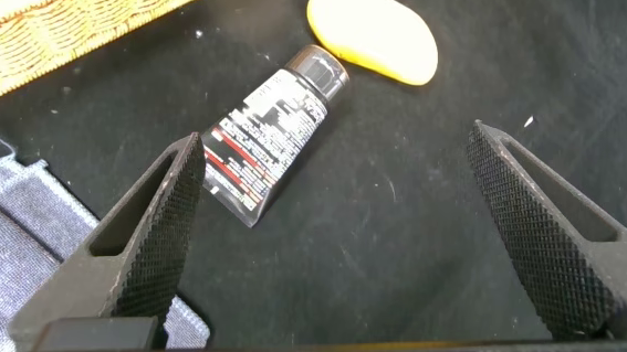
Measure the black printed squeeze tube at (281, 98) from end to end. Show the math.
Real span ~ 13.0 cm
Edge pixels: (217, 197), (316, 46)
Apparent span = sqrt((316 - 217)**2 + (197 - 46)**2) = 181 px
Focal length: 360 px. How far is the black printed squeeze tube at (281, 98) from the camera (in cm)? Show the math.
Depth = focal length * real span / apparent span = 360 * 13.0 / 181 = 25.9 cm
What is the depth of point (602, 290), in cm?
6.8
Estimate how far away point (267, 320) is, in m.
0.237
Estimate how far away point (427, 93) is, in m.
0.326
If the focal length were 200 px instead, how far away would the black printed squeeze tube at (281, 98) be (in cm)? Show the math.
Depth = focal length * real span / apparent span = 200 * 13.0 / 181 = 14.4 cm
